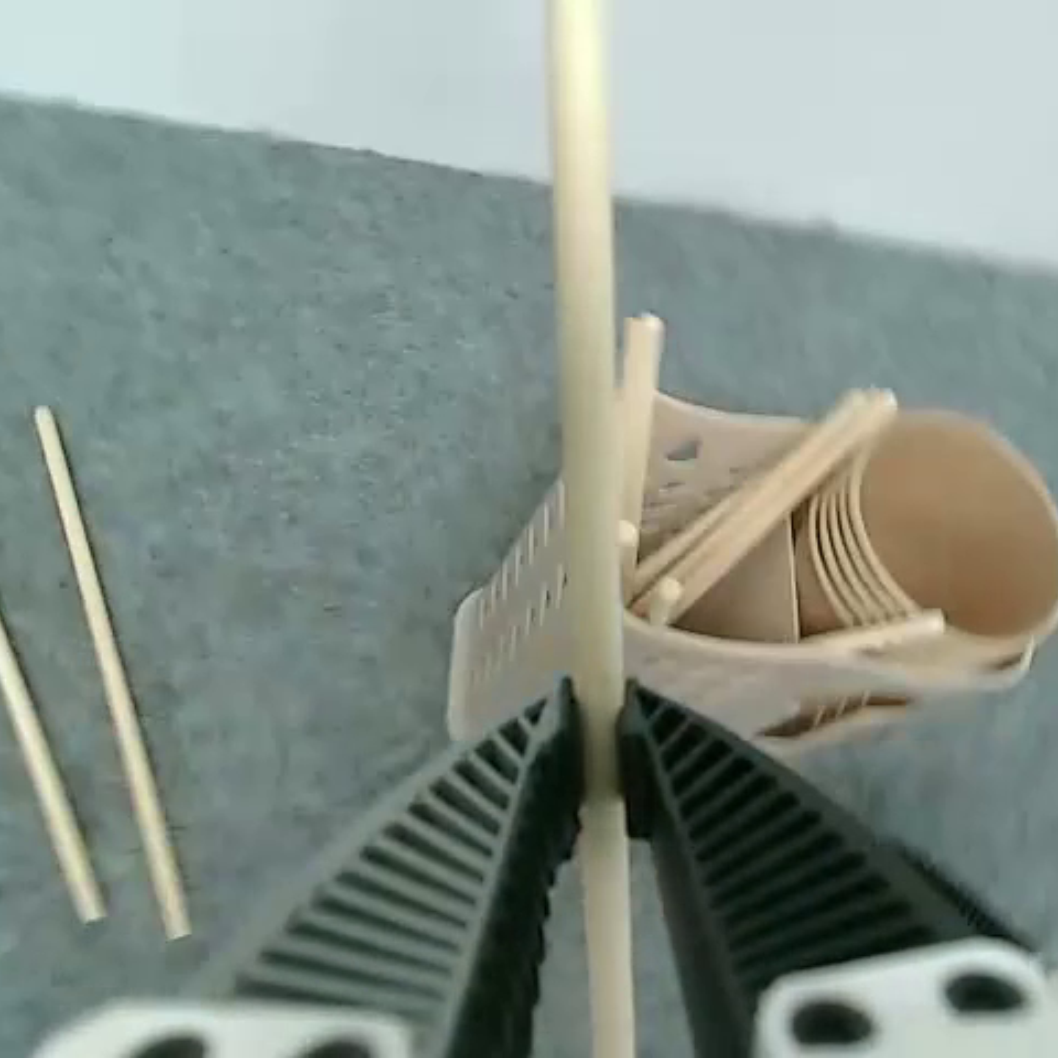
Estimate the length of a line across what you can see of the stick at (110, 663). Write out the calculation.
True size: about 20.0 cm
Edges: (46, 409), (180, 936)
Size in the image = sqrt((180 - 46)^2 + (936 - 409)^2) = 544 px
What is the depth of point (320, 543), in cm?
39.3
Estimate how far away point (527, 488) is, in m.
0.434
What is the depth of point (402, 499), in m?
0.412
